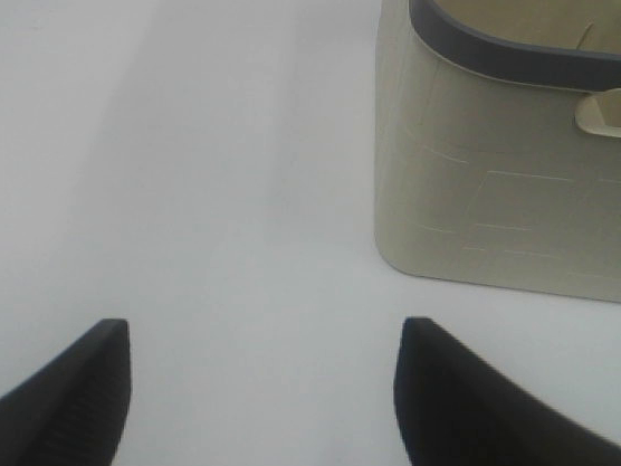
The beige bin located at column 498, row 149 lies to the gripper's right.
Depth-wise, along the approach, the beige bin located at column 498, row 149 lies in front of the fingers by 0.202 meters.
